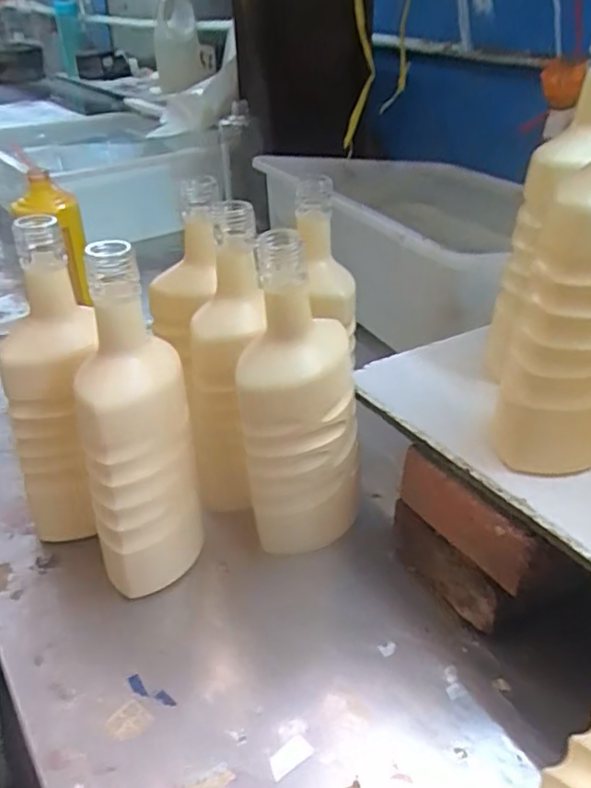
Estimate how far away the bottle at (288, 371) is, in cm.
46.4
